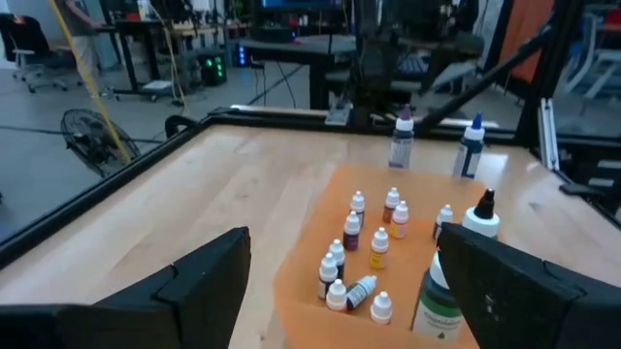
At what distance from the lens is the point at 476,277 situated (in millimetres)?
84

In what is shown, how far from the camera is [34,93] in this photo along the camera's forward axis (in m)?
3.812

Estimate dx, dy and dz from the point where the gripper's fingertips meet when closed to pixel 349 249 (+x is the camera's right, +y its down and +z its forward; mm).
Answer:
(34, 67, 266)

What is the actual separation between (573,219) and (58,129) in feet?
11.772

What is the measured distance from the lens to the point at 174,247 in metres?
0.378

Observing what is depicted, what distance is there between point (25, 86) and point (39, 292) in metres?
5.227

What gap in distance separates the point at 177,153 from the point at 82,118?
1570mm

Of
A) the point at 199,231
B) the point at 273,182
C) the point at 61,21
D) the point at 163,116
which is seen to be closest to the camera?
the point at 199,231

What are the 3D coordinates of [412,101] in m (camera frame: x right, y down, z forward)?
(0.293, -0.226, 0.923)

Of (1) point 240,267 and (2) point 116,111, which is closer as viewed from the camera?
(1) point 240,267

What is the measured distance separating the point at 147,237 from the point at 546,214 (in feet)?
1.824

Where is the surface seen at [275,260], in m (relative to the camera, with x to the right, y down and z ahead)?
(-0.044, 0.095, 0.363)

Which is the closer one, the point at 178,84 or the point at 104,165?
the point at 104,165

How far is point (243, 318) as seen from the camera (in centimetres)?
29.4

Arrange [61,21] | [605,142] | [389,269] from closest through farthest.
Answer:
[389,269]
[605,142]
[61,21]

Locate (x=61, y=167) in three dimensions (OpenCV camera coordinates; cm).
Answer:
(-176.1, -7.6, 217.6)

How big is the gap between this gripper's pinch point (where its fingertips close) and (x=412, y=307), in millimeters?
243

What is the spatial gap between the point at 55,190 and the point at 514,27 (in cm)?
491.6

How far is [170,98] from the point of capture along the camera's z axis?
143.16 inches

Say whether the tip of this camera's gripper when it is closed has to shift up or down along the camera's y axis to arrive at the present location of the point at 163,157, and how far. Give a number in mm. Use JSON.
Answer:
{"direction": "up", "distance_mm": 58}

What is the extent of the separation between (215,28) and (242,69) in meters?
0.731

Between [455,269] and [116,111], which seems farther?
[116,111]

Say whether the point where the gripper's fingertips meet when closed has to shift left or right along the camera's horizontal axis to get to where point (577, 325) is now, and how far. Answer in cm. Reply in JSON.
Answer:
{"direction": "right", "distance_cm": 3.7}

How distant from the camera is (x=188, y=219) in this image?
1.404ft

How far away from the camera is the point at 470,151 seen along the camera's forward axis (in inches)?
19.68

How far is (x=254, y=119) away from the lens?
76.9 cm

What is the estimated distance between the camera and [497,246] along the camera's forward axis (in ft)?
0.272
